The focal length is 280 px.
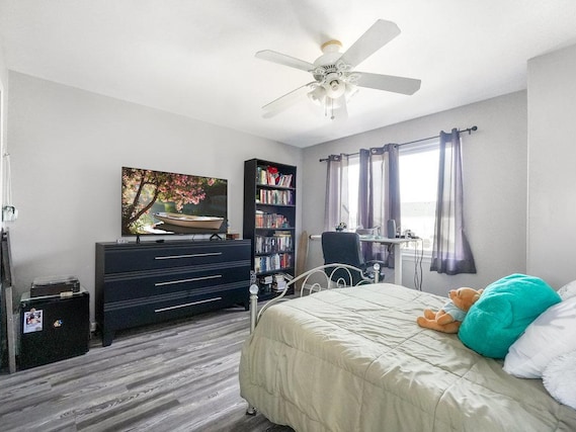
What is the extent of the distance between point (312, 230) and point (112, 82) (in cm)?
324

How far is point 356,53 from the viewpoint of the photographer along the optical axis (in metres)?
1.65

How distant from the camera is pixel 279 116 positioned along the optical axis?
3.41m

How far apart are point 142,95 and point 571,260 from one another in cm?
396

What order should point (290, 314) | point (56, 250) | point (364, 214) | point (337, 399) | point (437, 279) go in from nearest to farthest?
point (337, 399) < point (290, 314) < point (56, 250) < point (437, 279) < point (364, 214)

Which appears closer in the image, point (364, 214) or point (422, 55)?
point (422, 55)

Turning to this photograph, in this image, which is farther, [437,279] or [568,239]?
[437,279]

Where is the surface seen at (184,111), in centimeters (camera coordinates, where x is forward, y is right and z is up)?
(330, -123, 124)

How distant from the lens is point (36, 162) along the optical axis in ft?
8.19

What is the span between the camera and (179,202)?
322cm

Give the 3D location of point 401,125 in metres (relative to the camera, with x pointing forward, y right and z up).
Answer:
(3.61, 1.46, 1.16)

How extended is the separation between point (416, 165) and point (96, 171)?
3.63 metres

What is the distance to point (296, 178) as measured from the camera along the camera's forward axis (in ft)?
14.7

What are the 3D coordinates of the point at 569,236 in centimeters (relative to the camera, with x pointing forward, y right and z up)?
(205, 203, -15)

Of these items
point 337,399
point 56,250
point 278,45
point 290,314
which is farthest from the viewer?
point 56,250

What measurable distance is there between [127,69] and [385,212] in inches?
125

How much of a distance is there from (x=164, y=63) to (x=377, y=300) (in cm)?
243

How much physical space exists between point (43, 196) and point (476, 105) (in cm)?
441

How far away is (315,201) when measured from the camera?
461 cm

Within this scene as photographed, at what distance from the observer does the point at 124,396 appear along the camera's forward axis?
1.72 metres

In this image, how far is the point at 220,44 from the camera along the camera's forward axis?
6.64ft

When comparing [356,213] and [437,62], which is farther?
[356,213]

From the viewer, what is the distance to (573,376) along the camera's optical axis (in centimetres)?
77
